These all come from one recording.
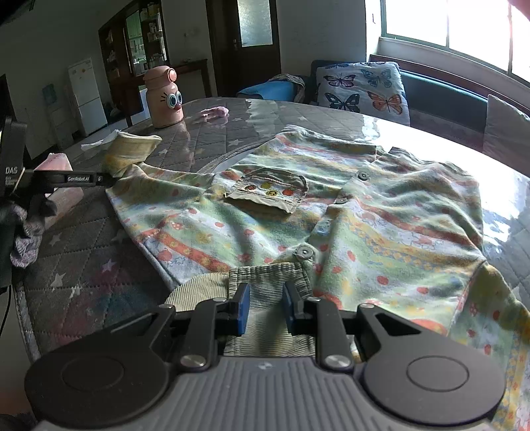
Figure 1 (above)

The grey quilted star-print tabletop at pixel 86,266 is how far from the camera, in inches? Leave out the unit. 8.2
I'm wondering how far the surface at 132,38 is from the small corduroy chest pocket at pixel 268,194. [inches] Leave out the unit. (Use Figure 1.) 203.3
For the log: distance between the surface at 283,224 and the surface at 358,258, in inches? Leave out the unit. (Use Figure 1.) 3.1
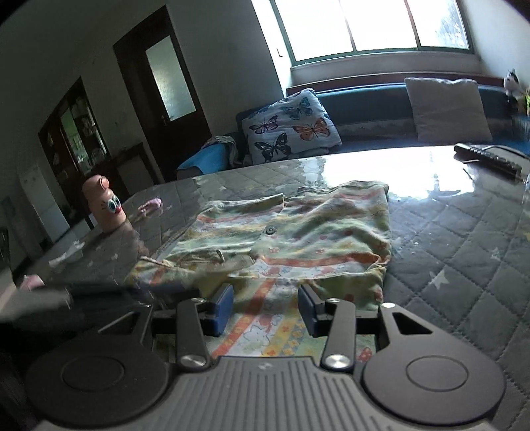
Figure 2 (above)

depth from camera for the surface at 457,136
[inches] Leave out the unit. 46.1
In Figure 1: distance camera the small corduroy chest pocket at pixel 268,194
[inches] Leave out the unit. 10.8
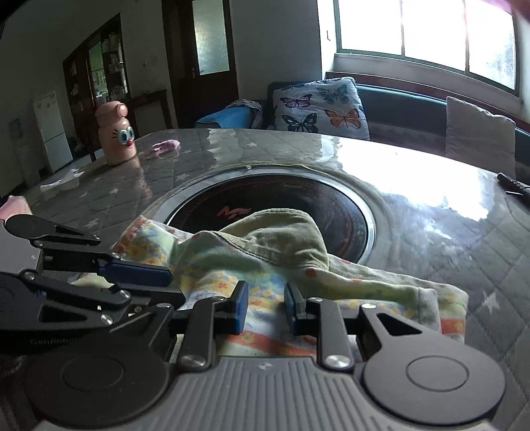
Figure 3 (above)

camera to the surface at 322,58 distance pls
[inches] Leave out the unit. 61.7
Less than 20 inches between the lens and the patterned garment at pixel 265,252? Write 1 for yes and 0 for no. 1
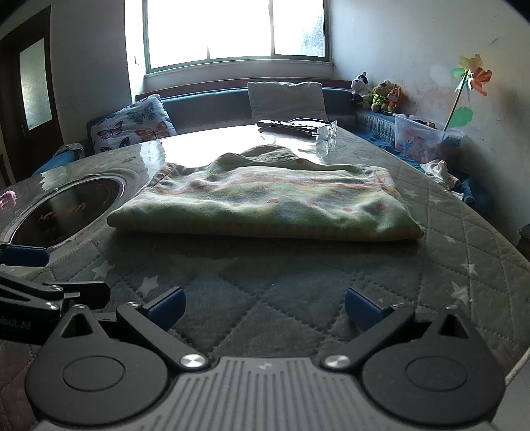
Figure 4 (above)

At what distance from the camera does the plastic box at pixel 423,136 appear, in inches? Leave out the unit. 44.2
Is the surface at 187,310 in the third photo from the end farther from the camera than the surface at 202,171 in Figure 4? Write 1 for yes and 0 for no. 0
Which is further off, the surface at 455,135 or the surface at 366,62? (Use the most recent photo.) surface at 366,62
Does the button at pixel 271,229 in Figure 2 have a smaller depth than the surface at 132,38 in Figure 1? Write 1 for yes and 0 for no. 1
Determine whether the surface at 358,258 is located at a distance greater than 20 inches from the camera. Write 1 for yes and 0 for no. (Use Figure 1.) 0
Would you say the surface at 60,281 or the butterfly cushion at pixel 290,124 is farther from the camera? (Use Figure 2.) butterfly cushion at pixel 290,124
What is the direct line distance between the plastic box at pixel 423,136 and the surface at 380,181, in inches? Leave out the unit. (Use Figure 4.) 49.3
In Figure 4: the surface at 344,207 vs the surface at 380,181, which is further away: surface at 380,181
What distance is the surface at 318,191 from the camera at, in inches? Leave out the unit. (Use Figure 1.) 10.6
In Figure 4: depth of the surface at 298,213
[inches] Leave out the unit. 8.3
